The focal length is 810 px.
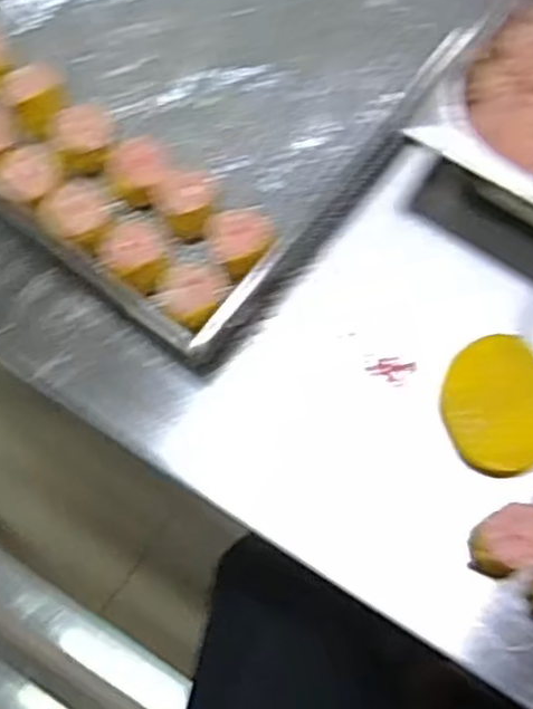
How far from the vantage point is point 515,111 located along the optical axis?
52.2 centimetres

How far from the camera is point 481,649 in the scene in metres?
0.44

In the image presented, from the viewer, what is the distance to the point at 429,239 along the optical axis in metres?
0.55

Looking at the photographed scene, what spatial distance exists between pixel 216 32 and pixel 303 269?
0.20 meters

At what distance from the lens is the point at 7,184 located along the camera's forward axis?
52.5cm

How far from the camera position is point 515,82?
52.1 centimetres

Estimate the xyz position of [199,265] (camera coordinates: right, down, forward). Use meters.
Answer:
(-0.041, -0.054, 0.501)

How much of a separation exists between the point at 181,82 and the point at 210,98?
1.06 inches

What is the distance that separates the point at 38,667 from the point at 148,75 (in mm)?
473

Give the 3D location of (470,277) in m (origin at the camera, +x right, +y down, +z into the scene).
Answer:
(0.137, -0.050, 0.546)

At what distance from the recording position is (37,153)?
0.53m

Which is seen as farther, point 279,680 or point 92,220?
point 279,680

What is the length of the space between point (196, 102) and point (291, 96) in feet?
0.22

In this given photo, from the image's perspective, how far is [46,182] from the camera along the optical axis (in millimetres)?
529

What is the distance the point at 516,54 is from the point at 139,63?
0.26m

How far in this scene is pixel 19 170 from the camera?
527mm

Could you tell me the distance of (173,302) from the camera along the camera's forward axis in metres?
0.49

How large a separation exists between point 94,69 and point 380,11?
20.9cm

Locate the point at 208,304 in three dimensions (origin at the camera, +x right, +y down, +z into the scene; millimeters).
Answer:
(-35, -29, 495)
